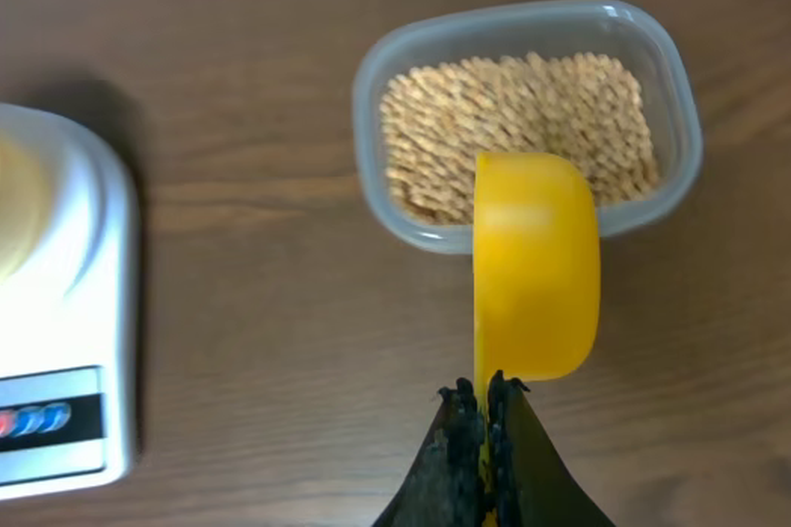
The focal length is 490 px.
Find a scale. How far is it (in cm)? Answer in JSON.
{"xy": [62, 298], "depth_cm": 26.5}
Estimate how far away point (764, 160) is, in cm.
30.1
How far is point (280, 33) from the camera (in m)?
0.329
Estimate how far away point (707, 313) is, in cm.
28.0
